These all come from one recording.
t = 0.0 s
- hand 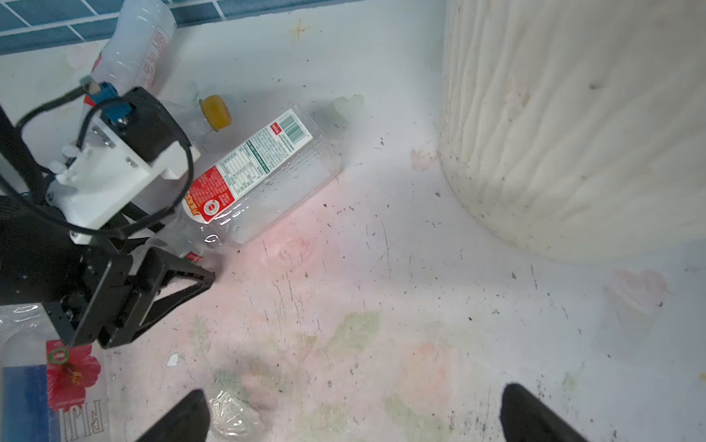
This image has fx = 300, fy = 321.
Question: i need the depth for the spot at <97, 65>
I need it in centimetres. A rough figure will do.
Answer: 34

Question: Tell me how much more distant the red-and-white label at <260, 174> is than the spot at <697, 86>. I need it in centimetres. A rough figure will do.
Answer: 16

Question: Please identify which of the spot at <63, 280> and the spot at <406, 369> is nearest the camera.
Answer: spot at <63, 280>

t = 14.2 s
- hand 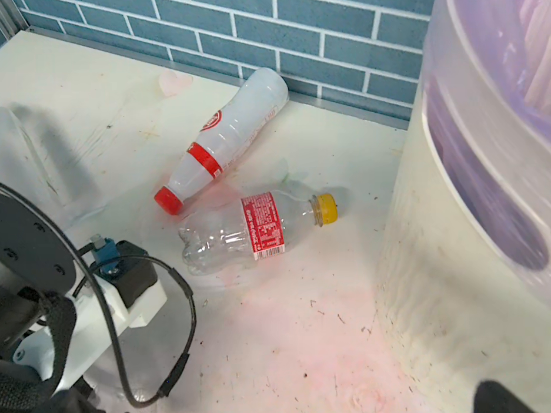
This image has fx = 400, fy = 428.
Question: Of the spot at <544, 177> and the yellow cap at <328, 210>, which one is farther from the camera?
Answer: yellow cap at <328, 210>

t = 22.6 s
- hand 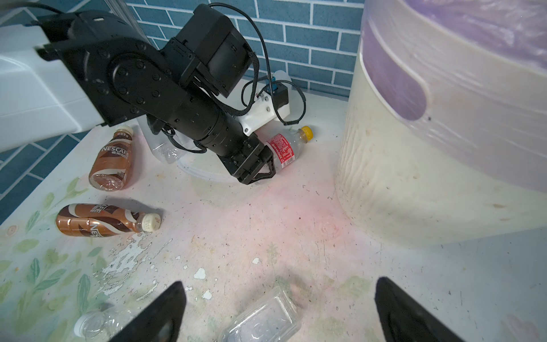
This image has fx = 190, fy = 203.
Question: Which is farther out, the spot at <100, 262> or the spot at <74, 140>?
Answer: spot at <74, 140>

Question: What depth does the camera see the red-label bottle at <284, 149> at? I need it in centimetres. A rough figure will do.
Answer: 39

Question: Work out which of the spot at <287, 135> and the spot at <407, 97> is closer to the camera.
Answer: spot at <407, 97>

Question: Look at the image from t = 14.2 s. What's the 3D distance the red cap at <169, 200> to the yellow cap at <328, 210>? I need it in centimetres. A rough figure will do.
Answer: 18

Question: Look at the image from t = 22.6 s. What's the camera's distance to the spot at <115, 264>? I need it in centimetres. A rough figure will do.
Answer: 37

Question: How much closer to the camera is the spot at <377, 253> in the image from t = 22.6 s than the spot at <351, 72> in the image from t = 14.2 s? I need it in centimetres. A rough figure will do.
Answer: 19

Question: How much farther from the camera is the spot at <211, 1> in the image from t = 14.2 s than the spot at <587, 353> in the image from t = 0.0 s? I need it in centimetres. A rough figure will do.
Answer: 29

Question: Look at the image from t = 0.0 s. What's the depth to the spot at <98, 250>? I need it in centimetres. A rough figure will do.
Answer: 18

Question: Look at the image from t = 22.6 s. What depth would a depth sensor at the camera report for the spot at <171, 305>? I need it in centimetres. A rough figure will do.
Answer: 8

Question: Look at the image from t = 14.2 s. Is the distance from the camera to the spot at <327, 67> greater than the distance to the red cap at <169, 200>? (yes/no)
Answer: Yes

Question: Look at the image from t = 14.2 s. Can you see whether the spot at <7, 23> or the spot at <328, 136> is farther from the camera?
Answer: spot at <7, 23>

